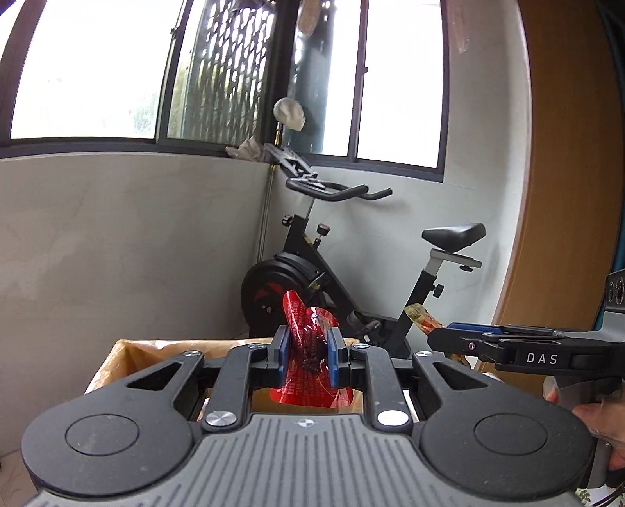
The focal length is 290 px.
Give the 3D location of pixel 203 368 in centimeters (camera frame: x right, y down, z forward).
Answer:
(-3.6, 3.5, 9.2)

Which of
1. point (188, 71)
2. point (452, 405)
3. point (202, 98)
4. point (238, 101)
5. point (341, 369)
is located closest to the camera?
point (452, 405)

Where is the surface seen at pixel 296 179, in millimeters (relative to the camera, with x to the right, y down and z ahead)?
(-45, -328, 1080)

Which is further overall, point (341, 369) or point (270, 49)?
point (270, 49)

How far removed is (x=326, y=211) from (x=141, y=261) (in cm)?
93.7

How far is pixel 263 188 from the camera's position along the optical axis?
1.59 m

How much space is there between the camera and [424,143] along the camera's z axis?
1.33m

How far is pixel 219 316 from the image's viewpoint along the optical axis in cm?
150.1

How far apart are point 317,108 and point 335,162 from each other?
39.8cm

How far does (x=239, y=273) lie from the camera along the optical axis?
157.7 cm

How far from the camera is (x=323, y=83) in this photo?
1529 mm

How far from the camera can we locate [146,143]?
3.419 feet

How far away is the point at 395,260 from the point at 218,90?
4.347 ft

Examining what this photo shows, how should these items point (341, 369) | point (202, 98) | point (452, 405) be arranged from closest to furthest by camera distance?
point (452, 405)
point (341, 369)
point (202, 98)

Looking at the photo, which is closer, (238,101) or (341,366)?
(341,366)

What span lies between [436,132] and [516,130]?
466 millimetres

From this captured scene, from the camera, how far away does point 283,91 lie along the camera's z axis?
5.315 ft

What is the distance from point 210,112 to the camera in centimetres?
135.5

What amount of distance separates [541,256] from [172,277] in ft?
4.39

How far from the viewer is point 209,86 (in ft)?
4.27

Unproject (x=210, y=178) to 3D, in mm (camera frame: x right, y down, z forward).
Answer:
(-451, -405, 1254)

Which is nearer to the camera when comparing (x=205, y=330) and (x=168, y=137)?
(x=168, y=137)

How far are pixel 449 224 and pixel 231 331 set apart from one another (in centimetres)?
127.7
